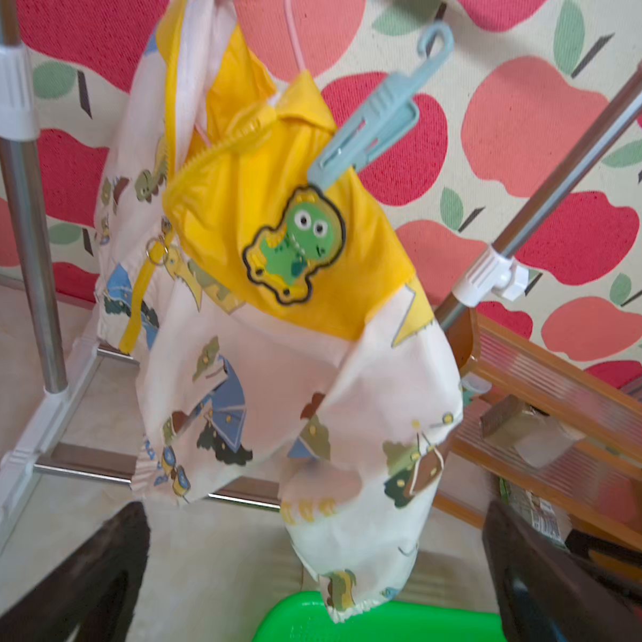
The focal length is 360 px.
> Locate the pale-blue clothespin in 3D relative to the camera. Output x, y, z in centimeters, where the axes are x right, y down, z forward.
(2.9, -7.8, 15.1)
